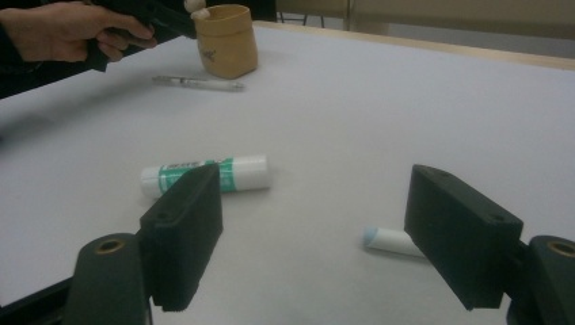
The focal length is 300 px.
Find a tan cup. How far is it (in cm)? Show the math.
Location: (227, 39)
Opposite edges: (198, 46), (254, 36)
Apparent size = √((254 − 198)² + (46 − 36)²) = 57 px
True size ≈ 7.6 cm
Depth = focal length × true size / apparent size = 300 × 7.6 / 57 = 40.0 cm
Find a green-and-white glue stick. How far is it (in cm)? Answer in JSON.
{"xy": [244, 171], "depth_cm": 21.8}
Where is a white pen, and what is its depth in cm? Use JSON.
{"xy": [190, 83], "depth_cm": 39.1}
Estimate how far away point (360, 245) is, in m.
0.186
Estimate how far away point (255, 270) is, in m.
0.179
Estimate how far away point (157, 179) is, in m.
0.219
